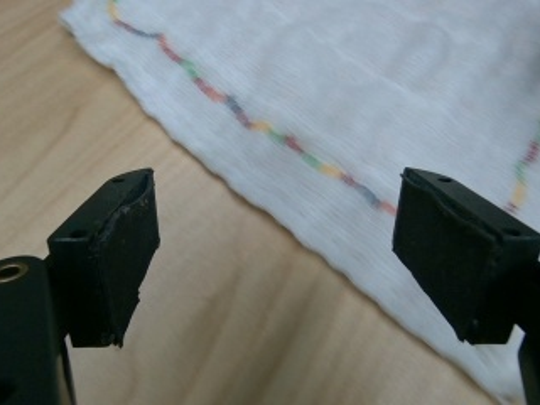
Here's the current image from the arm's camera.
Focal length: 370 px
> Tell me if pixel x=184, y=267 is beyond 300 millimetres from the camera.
no
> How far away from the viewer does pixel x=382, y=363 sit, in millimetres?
The depth is 124 millimetres.
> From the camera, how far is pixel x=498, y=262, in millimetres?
Around 73 millimetres.
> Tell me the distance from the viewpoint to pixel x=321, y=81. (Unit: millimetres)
Its depth is about 178 millimetres.
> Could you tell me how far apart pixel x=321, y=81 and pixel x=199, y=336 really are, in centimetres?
It comes to 12.7 centimetres.
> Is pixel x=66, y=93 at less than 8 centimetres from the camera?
no
